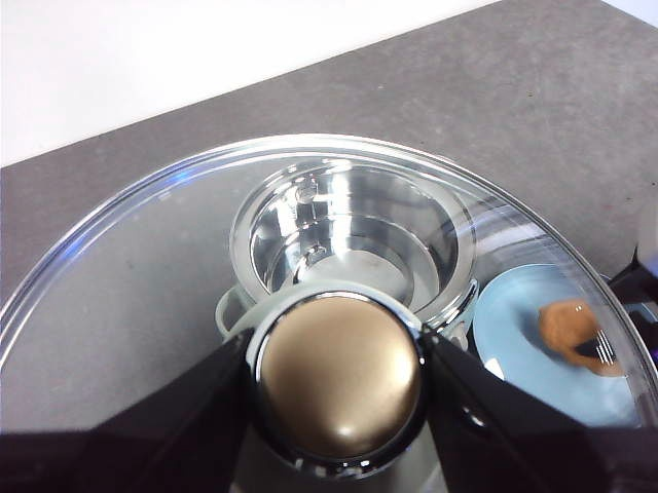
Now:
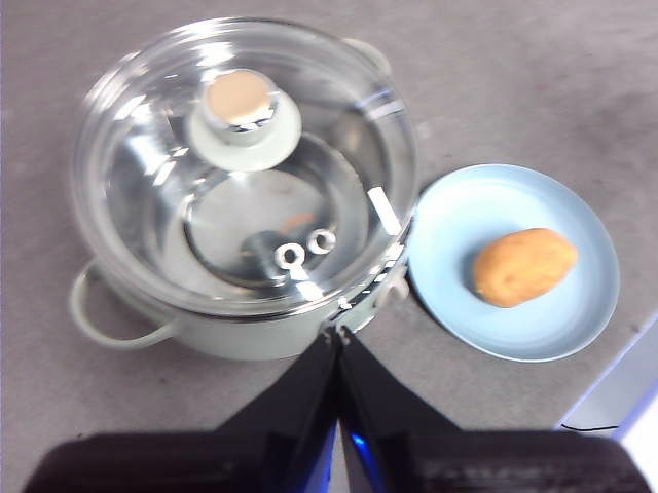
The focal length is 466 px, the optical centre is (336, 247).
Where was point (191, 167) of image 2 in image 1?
[309, 239]
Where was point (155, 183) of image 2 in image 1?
[284, 243]
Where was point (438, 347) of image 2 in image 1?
hidden
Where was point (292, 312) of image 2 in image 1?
hidden
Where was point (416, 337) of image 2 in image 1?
hidden
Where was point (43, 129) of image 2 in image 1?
[203, 207]
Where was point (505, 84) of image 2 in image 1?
[573, 202]
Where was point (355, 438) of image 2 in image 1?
on the gripper
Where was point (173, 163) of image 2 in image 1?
[298, 233]
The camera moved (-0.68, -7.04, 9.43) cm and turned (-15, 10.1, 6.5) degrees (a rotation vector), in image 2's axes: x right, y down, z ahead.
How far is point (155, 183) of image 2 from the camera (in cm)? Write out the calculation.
Same point in image 1: (284, 243)
Lens distortion: small
With the camera's turn undone = (284, 243) rotated by (15, -10.1, -6.5) degrees = (187, 127)
Parallax in y = 127 - 183 = -56 px
Pixels from centre = 127 - 247 = -120 px
Depth = (focal length · move down - pixels from centre · move ahead) / parallax = (466 · (-7.04) - (-120) · 9.43) / (-56) = (-3280.64 - (-1131.6)) / (-56) = -2149.04 / (-56) = 38.4 cm
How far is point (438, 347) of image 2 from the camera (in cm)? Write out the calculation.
Same point in image 1: hidden, so can't triangulate
Depth ≈ 42.7 cm
